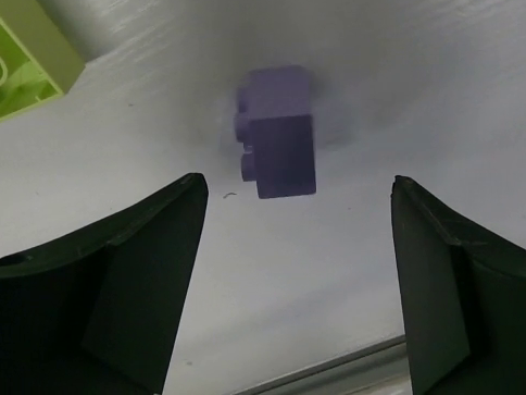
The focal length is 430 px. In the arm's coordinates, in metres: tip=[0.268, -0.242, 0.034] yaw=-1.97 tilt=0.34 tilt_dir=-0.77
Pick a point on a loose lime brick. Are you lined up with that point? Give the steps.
Loose lime brick: pixel (10, 63)
Where the gripper would land: (291, 185)
Gap right in the picture: about -0.076 m
Gap up in the picture: about 0.049 m
Picture right, in the arm's axes = (cos(yaw), sin(yaw)) = (cos(-1.97), sin(-1.97)) = (-0.389, -0.921)
Picture up, in the arm's axes = (-sin(yaw), cos(yaw)) = (0.921, -0.389)
Move = gap right * picture right + gap up * picture up = -0.076 * (-0.389, -0.921) + 0.049 * (0.921, -0.389) = (0.075, 0.051) m
New position = tip + move = (0.268, -0.242) + (0.075, 0.051) = (0.343, -0.191) m
Distance to move = sqrt(0.075^2 + 0.051^2) = 0.091 m
Lined up (within 0.02 m)? 0.091 >= 0.02, so no
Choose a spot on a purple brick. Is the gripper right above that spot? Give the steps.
Purple brick: pixel (276, 134)
Where the gripper would land: (291, 185)
Gap right in the picture: about -0.005 m
Gap up in the picture: about 0.026 m
Picture right, in the arm's axes = (cos(yaw), sin(yaw)) = (cos(-1.97), sin(-1.97)) = (-0.389, -0.921)
Picture up, in the arm's axes = (-sin(yaw), cos(yaw)) = (0.921, -0.389)
Move = gap right * picture right + gap up * picture up = -0.005 * (-0.389, -0.921) + 0.026 * (0.921, -0.389) = (0.026, -0.006) m
New position = tip + move = (0.268, -0.242) + (0.026, -0.006) = (0.294, -0.248) m
Distance to move = sqrt(0.026^2 + (-0.006)^2) = 0.027 m
Lined up (within 0.02 m)? 0.027 >= 0.02, so no
